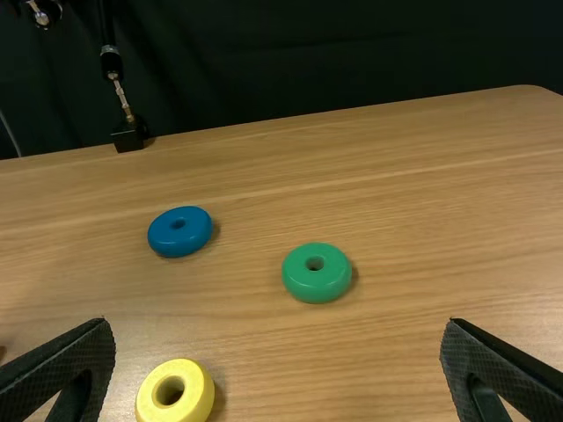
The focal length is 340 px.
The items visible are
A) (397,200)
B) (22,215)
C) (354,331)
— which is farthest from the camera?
(22,215)

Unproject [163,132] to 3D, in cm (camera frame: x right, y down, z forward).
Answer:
(-24.7, -17.6, 74.5)

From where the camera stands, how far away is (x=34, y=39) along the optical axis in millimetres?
625

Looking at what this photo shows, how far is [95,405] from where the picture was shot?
0.086 metres

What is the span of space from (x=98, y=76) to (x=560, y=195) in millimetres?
751

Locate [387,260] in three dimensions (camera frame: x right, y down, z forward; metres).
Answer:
(0.099, 0.043, 0.304)

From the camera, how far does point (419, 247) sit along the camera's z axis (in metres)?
0.312

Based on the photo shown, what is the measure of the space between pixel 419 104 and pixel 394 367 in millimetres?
484

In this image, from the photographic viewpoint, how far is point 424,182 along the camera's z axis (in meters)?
0.393

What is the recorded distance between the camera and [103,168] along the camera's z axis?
1.757 feet

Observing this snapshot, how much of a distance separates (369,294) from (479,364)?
0.205 metres

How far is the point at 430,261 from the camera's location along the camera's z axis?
0.296 metres

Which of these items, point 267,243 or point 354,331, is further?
point 267,243

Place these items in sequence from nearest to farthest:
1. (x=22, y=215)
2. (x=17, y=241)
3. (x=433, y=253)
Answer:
(x=433, y=253), (x=17, y=241), (x=22, y=215)

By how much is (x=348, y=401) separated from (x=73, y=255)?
31.7 cm

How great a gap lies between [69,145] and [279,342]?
716mm

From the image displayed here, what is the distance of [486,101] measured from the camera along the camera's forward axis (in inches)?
21.74

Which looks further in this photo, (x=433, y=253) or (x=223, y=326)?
(x=433, y=253)

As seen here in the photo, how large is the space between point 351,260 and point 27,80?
732 millimetres

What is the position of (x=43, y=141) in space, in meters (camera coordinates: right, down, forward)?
(-0.511, -0.156, 0.743)

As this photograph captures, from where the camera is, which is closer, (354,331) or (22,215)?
(354,331)

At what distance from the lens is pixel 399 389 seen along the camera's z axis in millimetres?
214

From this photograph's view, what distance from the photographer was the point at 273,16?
1.984ft
